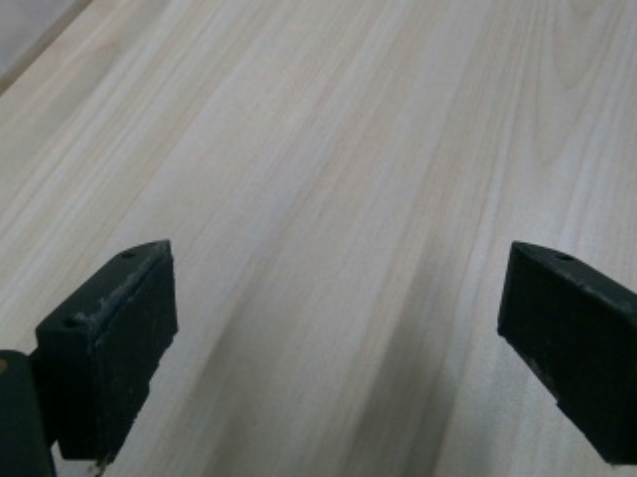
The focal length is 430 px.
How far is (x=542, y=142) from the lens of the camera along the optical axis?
0.156 m

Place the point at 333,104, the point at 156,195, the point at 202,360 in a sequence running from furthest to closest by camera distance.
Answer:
the point at 333,104 → the point at 156,195 → the point at 202,360

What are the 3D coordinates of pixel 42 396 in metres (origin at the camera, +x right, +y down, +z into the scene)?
(-0.042, 0.024, 0.063)

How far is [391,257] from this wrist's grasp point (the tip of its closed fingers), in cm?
2.6

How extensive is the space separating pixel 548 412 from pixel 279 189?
0.100m

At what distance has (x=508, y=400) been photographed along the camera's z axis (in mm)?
117

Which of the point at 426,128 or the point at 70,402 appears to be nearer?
the point at 70,402

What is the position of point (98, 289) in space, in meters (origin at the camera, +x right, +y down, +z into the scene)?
(-0.037, 0.008, 0.070)

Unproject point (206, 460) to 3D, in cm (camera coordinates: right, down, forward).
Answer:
(-2.8, 5.6, 10.7)

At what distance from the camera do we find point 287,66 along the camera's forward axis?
0.165 m

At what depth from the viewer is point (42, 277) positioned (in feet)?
0.409

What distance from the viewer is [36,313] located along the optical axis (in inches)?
4.73

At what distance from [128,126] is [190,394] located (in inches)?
3.73

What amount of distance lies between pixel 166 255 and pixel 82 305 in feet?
0.078

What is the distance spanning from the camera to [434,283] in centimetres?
13.0

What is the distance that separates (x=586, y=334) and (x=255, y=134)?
0.115 m

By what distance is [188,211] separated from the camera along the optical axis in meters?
0.137

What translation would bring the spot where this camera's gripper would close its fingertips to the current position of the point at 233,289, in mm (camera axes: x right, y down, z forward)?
(-30, 7, 13)

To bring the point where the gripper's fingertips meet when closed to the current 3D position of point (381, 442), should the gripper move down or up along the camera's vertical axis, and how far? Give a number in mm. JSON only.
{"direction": "down", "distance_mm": 45}

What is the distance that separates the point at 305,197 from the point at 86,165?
0.245 ft

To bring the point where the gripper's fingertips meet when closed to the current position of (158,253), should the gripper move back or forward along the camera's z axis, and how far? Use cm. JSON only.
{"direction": "back", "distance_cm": 2.9}

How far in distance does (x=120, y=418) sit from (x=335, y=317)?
67 millimetres

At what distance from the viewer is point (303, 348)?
0.394 feet

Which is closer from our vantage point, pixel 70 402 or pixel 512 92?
pixel 70 402

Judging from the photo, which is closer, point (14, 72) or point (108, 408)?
point (108, 408)

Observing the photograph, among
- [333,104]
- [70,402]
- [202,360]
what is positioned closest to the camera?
[70,402]

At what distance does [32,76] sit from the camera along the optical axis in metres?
0.157
